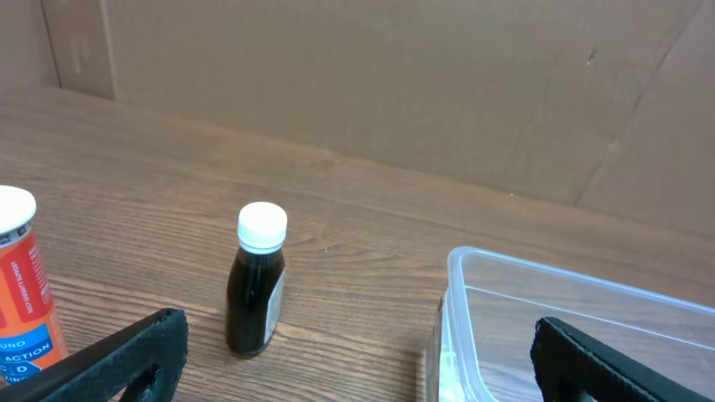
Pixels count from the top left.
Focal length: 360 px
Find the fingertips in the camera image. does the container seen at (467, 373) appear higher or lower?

lower

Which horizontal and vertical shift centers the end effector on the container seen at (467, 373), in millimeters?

right by 55 mm; down by 84 mm

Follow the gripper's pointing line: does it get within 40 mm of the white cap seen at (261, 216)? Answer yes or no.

no

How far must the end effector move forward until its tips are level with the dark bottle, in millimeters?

approximately 111 mm

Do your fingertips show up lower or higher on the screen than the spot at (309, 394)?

higher

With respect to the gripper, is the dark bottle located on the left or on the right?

left

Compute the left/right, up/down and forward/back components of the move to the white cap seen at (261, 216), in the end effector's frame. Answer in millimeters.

left by 59 mm; down by 34 mm; forward by 126 mm

